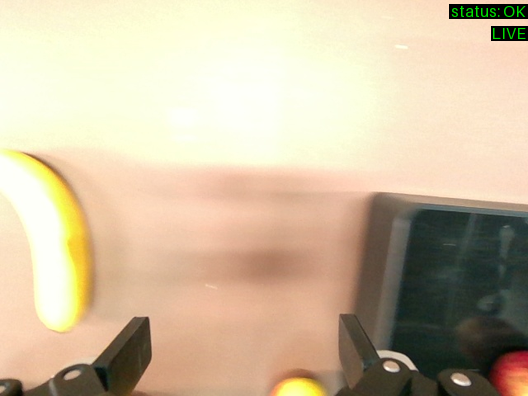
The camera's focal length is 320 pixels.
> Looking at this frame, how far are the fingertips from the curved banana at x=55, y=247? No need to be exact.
Roughly 0.22 m.
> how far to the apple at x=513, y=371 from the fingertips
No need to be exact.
Roughly 0.33 m.
